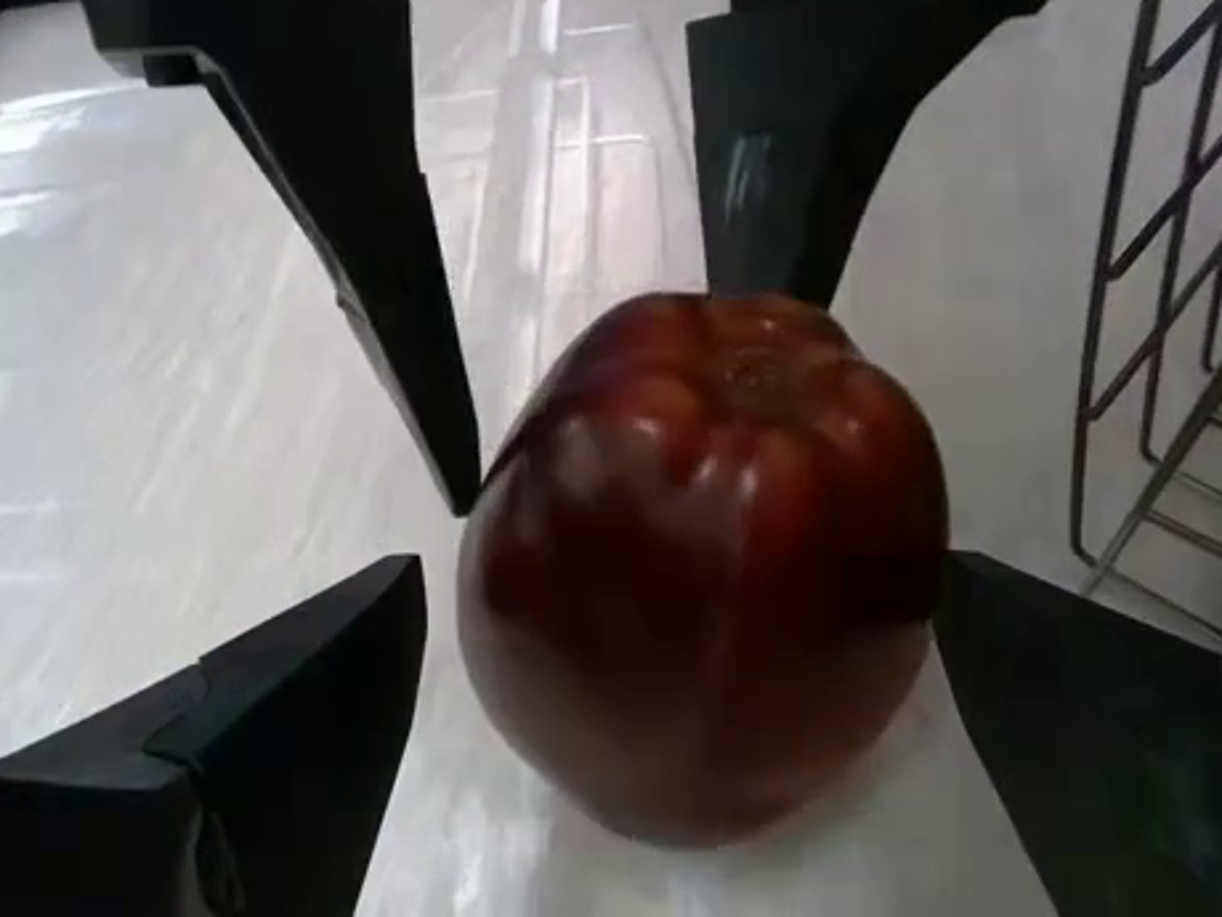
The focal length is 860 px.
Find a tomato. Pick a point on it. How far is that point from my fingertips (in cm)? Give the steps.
Where the fingertips would meet: pixel (677, 597), depth ~ 11.0 cm
Tomato: pixel (710, 572), depth ~ 9.5 cm
Ahead = object depth - fingertip depth = 9.5 - 11.0 = -1.5 cm
Right of the fingertips ~ 0.2 cm
Down from the fingertips ~ -0.5 cm
Straight-line distance = sqrt(ahead**2 + right**2 + down**2) = sqrt((-1.5)**2 + 0.2**2 + (-0.5)**2) = 1.6 cm
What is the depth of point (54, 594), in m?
0.190
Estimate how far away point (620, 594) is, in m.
0.100
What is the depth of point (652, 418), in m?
0.097
